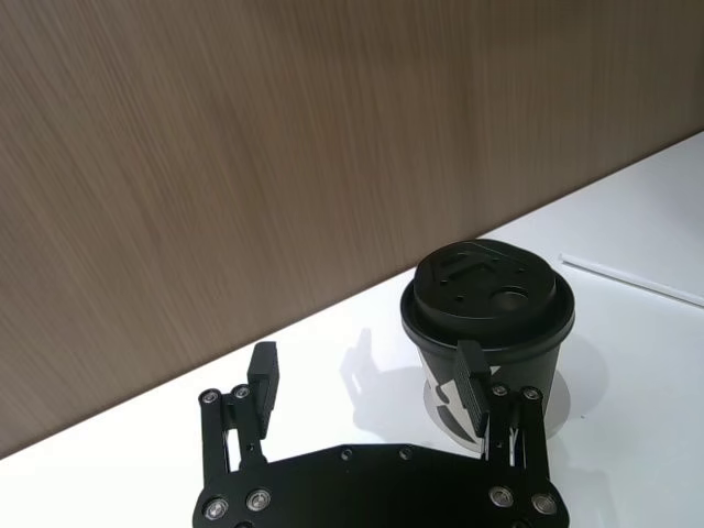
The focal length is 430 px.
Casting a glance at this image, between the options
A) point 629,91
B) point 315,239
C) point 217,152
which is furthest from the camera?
point 629,91

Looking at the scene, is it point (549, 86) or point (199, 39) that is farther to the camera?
point (549, 86)

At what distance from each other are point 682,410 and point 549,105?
0.331 meters

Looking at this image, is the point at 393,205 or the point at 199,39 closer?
the point at 199,39

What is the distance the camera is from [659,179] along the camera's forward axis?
0.520m

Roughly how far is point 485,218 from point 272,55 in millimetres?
283

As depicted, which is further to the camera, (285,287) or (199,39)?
(285,287)

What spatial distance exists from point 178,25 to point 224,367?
0.267 meters

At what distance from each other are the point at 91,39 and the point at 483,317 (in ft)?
0.938

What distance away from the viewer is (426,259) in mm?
243

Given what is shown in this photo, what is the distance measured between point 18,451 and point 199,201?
24.4 centimetres

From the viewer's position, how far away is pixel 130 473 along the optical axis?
0.981 feet

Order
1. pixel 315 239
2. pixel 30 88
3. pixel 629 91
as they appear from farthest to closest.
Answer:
pixel 629 91, pixel 315 239, pixel 30 88

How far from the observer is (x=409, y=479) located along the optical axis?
0.110 meters

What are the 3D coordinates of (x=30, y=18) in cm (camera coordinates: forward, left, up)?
(25.1, 18.8, 14.5)

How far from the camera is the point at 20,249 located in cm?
29.1

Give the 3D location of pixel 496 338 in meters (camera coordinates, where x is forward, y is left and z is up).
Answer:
(0.199, -0.067, -0.033)

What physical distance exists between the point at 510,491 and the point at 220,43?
1.033 feet

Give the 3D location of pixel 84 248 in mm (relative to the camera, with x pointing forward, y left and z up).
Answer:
(309, 192, 13)

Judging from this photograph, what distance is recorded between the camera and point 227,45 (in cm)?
30.2

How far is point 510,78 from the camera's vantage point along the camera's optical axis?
0.423m

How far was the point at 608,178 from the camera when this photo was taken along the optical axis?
0.544 metres

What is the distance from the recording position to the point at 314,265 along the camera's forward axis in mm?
403
